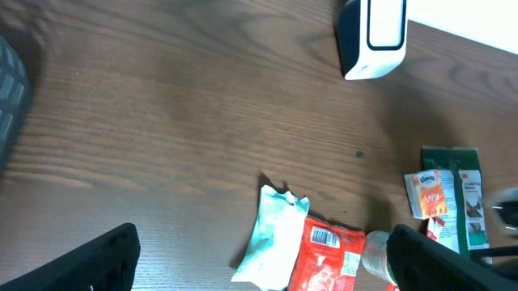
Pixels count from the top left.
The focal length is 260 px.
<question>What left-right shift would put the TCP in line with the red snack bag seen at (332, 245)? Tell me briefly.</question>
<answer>Looks like 3.9 inches to the right.</answer>
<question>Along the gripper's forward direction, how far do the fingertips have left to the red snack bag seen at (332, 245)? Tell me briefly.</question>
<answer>Roughly 7.7 inches ahead of the tips.</answer>
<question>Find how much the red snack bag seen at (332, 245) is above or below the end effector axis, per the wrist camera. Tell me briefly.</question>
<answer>Around 8.3 inches down, I think.</answer>
